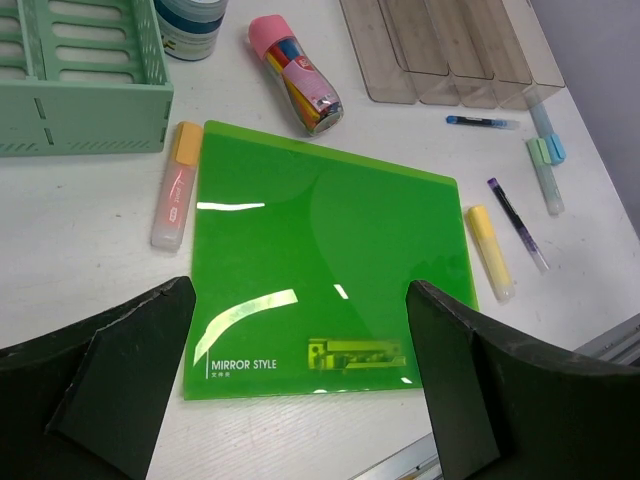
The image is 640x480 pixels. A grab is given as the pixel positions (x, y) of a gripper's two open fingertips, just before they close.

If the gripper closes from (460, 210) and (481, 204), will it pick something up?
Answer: No

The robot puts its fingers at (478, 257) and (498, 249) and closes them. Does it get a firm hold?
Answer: Yes

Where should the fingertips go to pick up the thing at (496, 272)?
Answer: [[477, 267], [505, 258]]

